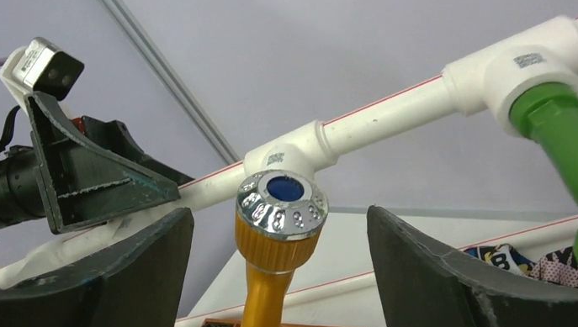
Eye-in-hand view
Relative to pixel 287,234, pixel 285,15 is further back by 464 millimetres.
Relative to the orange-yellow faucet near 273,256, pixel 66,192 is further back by 110 millimetres.
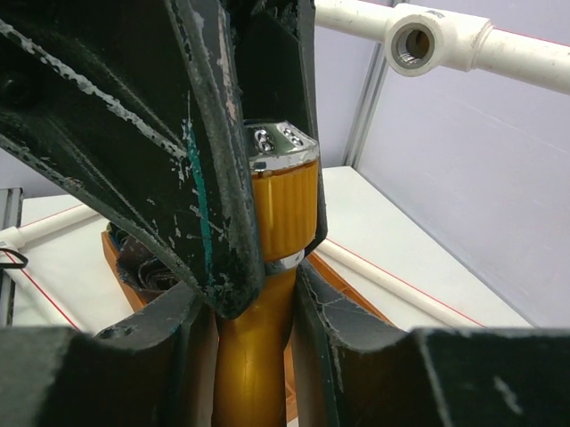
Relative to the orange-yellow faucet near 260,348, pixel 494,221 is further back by 574 millimetres.
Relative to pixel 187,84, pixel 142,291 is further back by 382 millimetres.
